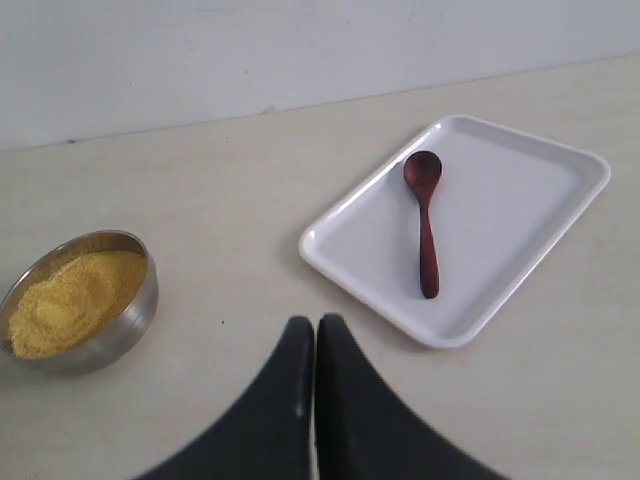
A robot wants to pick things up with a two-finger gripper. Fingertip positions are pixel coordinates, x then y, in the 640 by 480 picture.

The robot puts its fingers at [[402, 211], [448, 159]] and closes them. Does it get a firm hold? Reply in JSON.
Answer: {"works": true}

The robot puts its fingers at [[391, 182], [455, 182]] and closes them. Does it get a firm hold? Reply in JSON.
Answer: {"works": true}

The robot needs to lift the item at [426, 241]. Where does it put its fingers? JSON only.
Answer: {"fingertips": [[404, 204], [440, 205]]}

